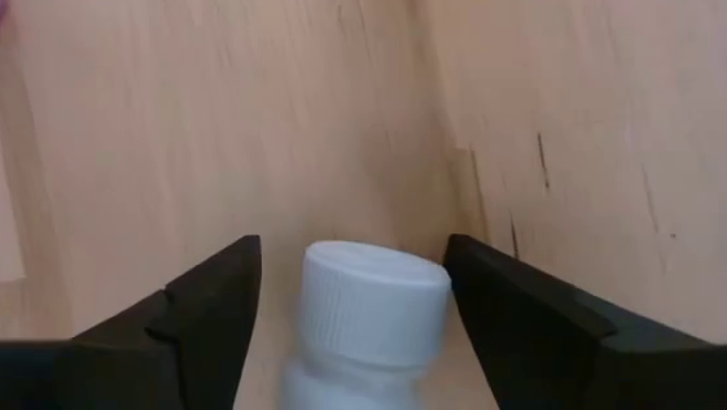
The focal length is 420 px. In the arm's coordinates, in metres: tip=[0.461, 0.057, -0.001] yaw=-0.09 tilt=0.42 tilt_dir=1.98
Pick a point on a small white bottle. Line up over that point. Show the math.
Small white bottle: pixel (373, 291)
Spot straight below the gripper: (359, 252)
Offset right in the image ≈ 0.005 m
Offset up in the image ≈ -0.005 m
Image right, in the arm's axes = (cos(yaw), sin(yaw)) = (cos(-0.09), sin(-0.09)) = (0.996, -0.090)
Image up, in the arm's axes = (-sin(yaw), cos(yaw)) = (0.090, 0.996)
Move = offset right · image right + offset up · image up = 0.005 · (0.996, -0.090) + (-0.005) · (0.090, 0.996) = (0.005, -0.005) m
New position = tip + move = (0.461, 0.057) + (0.005, -0.005) = (0.466, 0.052) m
Distance to move = √(0.005² + (-0.005)²) = 0.007 m
Lined up before moving (within 0.02 m)? 0.007 < 0.02, so yes
